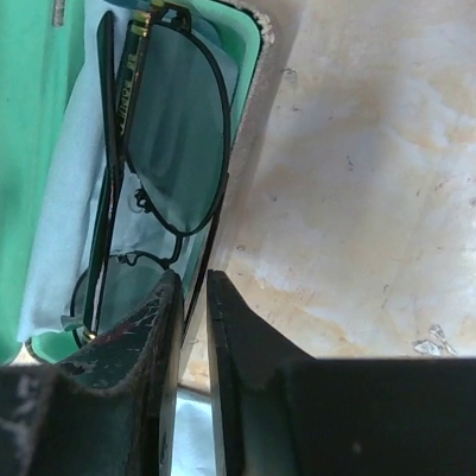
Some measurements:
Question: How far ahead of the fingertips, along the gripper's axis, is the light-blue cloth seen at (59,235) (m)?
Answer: 0.015 meters

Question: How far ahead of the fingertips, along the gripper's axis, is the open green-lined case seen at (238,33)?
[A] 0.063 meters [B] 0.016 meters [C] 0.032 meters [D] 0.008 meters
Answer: [C]

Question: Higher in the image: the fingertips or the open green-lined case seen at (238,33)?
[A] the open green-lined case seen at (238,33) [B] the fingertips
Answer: [A]

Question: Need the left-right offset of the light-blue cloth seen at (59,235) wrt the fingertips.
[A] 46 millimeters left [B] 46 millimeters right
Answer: [A]

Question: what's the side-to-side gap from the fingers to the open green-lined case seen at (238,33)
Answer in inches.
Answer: 0.5 inches right

